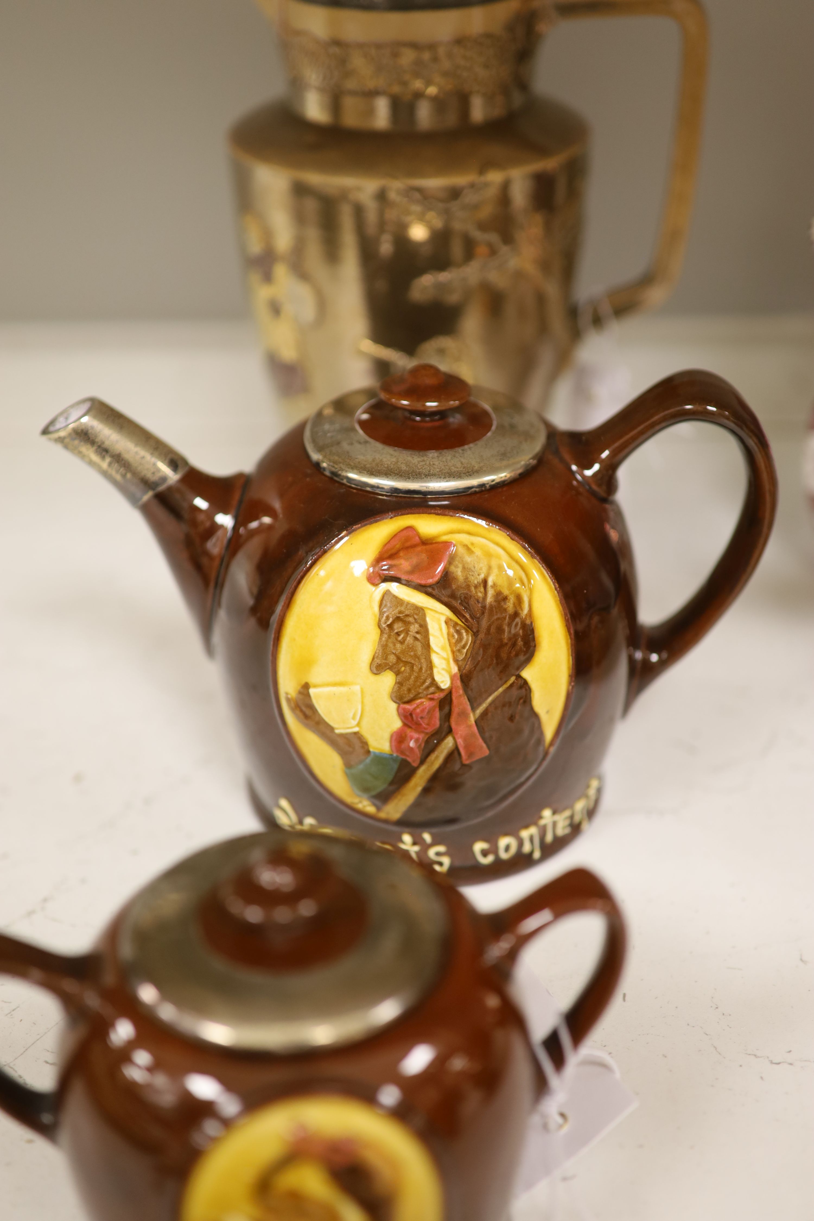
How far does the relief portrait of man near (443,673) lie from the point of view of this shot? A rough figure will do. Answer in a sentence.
The camera is separated from the relief portrait of man near (443,673) by 54 cm.
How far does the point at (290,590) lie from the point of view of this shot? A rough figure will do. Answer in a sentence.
The camera is separated from the point at (290,590) by 55 cm.
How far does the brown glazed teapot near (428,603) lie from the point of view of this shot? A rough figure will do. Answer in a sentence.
The camera is separated from the brown glazed teapot near (428,603) by 53 cm.
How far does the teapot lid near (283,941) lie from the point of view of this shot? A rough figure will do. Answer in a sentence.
The camera is separated from the teapot lid near (283,941) by 42 cm.
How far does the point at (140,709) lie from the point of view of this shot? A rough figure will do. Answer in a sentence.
The camera is separated from the point at (140,709) by 68 cm.
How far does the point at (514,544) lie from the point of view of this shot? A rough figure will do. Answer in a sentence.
The camera is separated from the point at (514,544) by 54 cm.
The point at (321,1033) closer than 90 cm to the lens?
Yes
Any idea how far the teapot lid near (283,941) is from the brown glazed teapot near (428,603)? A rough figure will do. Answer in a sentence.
From the teapot lid near (283,941) to the brown glazed teapot near (428,603) it is 14 cm.
